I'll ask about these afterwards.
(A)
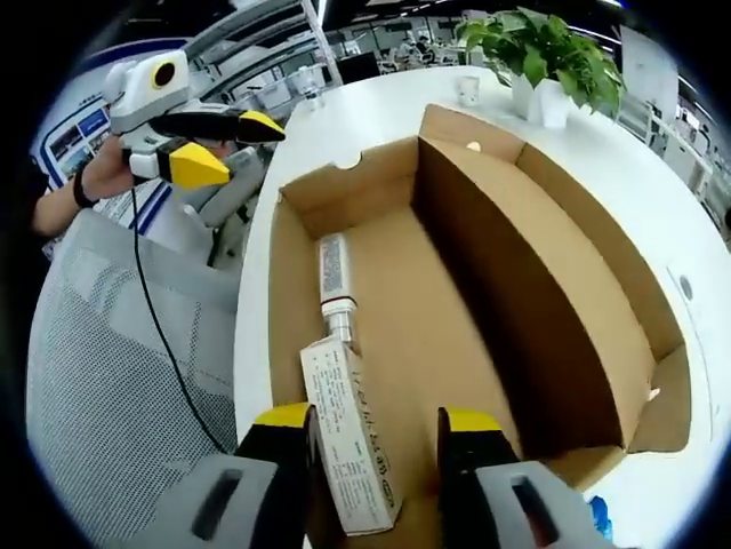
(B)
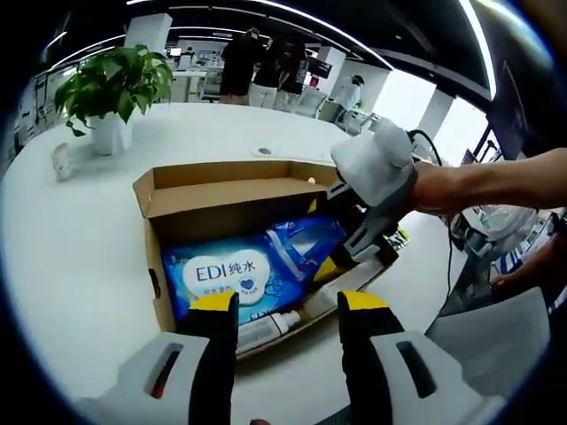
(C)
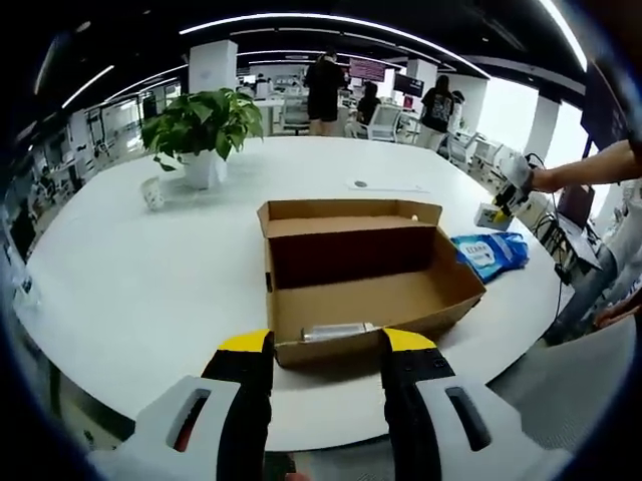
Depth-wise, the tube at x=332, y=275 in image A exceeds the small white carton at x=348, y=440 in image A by ten centimetres.
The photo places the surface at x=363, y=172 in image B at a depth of fifteen centimetres.
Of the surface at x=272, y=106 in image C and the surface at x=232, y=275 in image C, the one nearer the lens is the surface at x=232, y=275 in image C.
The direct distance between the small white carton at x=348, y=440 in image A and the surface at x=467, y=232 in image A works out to seventeen centimetres.
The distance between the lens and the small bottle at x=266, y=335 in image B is seventeen centimetres.
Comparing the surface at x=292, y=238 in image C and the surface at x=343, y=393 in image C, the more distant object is the surface at x=292, y=238 in image C.
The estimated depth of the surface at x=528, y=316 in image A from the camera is thirteen centimetres.
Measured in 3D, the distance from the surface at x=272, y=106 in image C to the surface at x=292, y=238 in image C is three hundred thirty-two centimetres.
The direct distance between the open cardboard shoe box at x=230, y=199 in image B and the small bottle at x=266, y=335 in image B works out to seventeen centimetres.
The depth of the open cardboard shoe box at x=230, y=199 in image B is twenty-three centimetres.
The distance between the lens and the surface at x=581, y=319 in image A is nine centimetres.
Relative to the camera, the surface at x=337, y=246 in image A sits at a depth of twenty-three centimetres.
